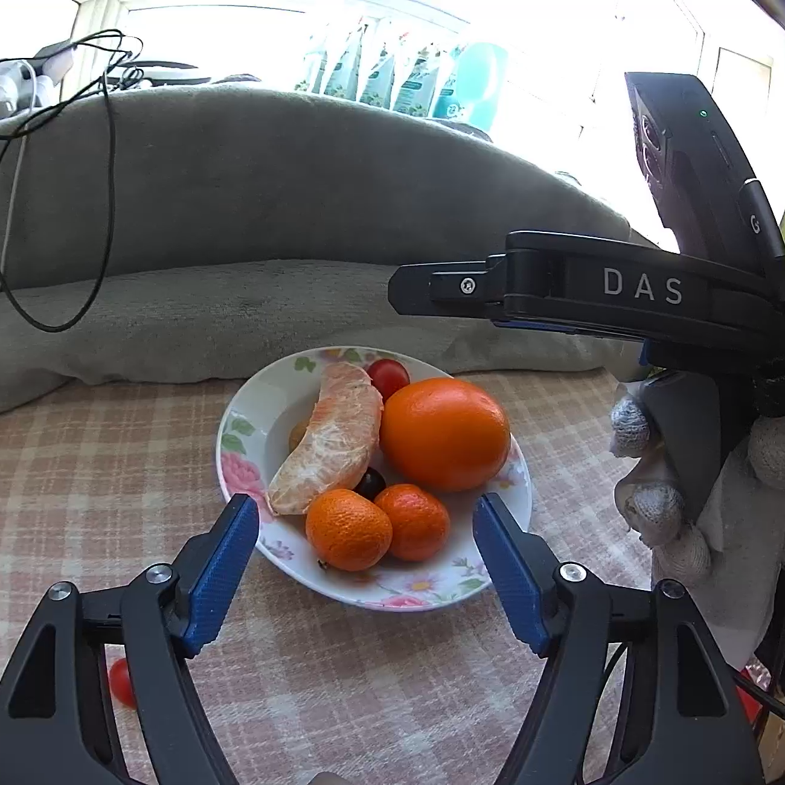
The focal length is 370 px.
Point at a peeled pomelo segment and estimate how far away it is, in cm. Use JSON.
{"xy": [331, 441], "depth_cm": 17.6}
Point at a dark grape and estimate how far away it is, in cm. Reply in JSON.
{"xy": [371, 482], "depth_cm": 19.2}
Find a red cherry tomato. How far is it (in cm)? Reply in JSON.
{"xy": [389, 376], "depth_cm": 22.9}
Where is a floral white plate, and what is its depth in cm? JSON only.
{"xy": [247, 417], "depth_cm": 19.9}
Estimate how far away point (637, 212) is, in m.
1.269
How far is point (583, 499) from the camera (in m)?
0.249
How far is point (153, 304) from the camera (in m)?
0.198
